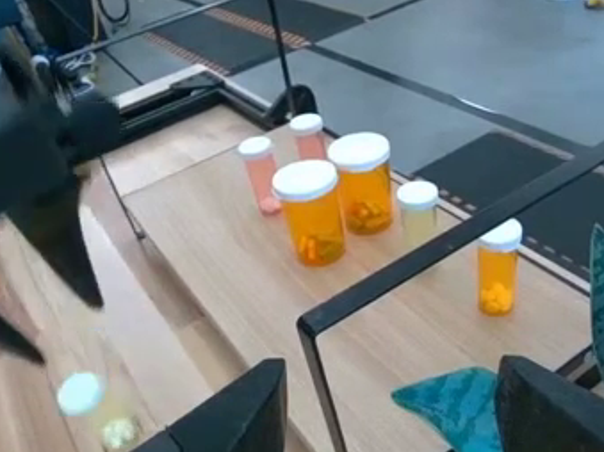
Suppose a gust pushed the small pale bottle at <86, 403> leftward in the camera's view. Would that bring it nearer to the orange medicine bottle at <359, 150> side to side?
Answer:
no
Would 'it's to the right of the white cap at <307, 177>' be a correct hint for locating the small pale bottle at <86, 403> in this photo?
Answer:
no
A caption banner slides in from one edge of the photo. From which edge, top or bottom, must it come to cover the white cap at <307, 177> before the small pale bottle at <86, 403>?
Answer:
top
